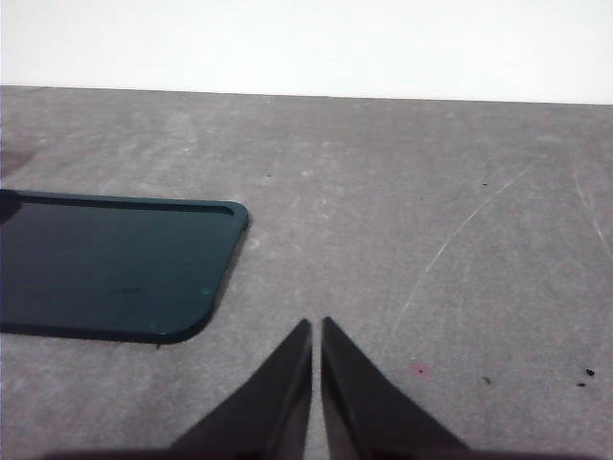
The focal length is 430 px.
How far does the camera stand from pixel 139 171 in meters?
0.463

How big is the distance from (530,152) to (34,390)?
1.716 ft

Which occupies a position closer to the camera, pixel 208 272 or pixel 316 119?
pixel 208 272

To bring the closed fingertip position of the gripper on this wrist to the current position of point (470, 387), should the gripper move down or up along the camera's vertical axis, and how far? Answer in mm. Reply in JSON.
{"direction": "down", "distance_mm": 59}

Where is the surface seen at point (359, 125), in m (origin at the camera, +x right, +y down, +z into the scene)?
(0.062, -0.140, 0.584)

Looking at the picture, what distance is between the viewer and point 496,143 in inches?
21.10

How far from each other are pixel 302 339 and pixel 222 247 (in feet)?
0.803

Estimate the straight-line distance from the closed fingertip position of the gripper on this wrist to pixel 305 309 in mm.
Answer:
171

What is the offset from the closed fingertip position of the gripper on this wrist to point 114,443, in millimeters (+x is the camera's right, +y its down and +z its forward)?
(-99, 76, 90)

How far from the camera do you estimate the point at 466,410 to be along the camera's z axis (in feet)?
0.753

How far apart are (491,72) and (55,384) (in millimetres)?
652

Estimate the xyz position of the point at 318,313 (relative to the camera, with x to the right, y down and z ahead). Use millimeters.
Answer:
(3, 57, 288)

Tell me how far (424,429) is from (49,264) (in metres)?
0.335

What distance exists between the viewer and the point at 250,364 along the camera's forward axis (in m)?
0.254

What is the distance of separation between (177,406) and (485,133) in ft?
1.615

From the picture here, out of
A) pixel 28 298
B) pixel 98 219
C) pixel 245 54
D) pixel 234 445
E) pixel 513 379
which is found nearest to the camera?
pixel 234 445

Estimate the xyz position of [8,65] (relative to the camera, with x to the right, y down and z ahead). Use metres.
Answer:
(-0.494, -0.264, 0.695)

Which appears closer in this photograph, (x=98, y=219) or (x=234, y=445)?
(x=234, y=445)

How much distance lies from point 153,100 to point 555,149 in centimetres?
56.1

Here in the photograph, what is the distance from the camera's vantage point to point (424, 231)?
0.372 m

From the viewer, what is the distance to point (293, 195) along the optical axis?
0.424 meters

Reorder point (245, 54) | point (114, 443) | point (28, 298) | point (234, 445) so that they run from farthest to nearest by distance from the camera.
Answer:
point (245, 54), point (28, 298), point (114, 443), point (234, 445)

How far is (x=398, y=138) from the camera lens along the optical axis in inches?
21.48

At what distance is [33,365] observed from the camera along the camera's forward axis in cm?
25.1

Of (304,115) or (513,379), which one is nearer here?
(513,379)

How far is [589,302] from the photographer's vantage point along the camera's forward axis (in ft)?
0.985

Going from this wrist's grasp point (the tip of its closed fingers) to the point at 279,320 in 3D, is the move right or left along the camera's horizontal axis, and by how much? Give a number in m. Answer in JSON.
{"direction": "left", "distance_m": 0.024}
